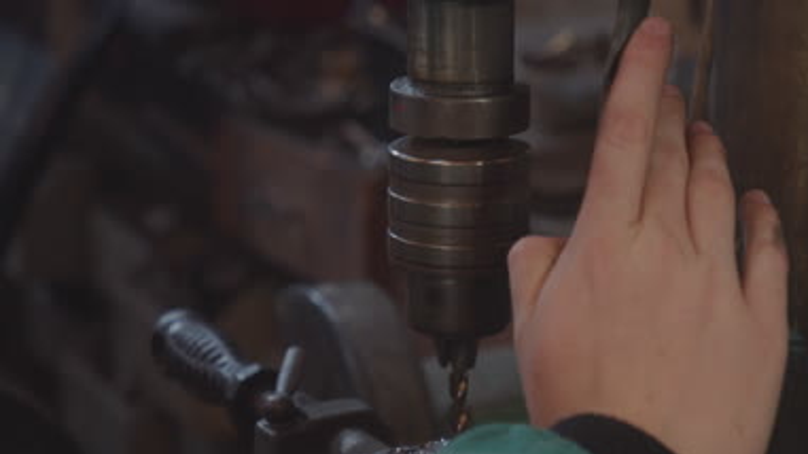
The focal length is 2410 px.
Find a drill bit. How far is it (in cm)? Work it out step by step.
Pixel: (459, 378)
Opposite edges: (457, 340), (461, 431)
Span in pixels = sqrt((461 - 457)^2 + (431 - 340)^2) = 91 px
Real span ≈ 3.7 cm
Depth = focal length * real span / span in pixels = 2410 * 3.7 / 91 = 98.0 cm
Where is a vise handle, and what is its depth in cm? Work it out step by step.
Pixel: (211, 363)
Opposite edges: (157, 323), (261, 404)
Span in pixels = sqrt((261 - 157)^2 + (404 - 323)^2) = 132 px
Real span ≈ 5.8 cm
Depth = focal length * real span / span in pixels = 2410 * 5.8 / 132 = 105.9 cm
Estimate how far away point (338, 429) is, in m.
1.016
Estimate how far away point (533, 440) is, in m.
0.817
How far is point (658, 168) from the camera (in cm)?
87.5
